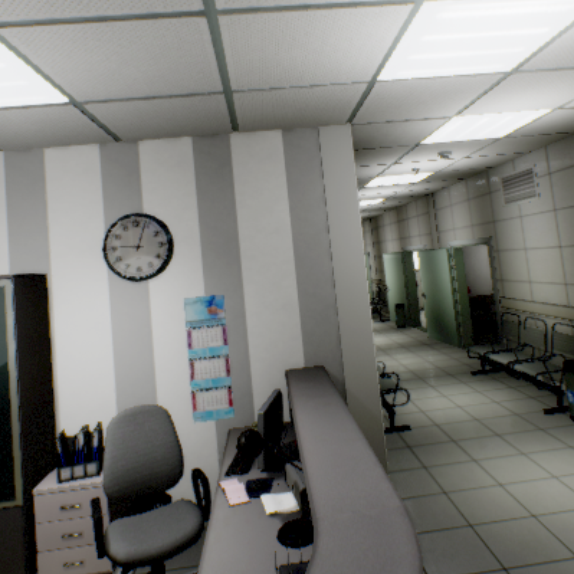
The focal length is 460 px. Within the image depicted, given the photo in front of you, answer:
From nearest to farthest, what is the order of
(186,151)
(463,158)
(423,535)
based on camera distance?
(423,535), (186,151), (463,158)

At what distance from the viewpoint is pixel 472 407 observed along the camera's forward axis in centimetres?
618

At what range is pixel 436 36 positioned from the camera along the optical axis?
2.40 m

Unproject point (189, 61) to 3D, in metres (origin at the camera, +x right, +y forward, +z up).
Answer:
(-0.55, 2.45, 1.28)

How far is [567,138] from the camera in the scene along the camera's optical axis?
17.8 ft

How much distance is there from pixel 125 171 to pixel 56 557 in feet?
9.53

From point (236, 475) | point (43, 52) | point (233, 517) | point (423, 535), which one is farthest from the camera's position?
point (423, 535)

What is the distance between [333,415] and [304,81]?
2099mm

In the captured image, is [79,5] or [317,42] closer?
[79,5]

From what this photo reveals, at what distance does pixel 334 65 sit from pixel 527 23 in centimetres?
109

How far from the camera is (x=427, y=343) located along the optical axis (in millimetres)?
10455

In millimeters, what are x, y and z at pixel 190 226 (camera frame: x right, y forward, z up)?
(-838, 4001, 547)

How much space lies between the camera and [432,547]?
3538 millimetres

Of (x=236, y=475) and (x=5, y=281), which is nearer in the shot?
(x=236, y=475)

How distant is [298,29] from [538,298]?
587 cm

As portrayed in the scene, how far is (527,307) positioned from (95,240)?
601 cm

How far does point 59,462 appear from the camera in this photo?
11.9 feet

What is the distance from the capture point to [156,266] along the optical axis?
395 cm

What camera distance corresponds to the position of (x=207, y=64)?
2508mm

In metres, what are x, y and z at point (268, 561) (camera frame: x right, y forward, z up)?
(-0.08, 2.28, -1.22)

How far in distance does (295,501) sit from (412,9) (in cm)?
269

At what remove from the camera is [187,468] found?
412 centimetres

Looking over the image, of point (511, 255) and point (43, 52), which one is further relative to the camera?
point (511, 255)
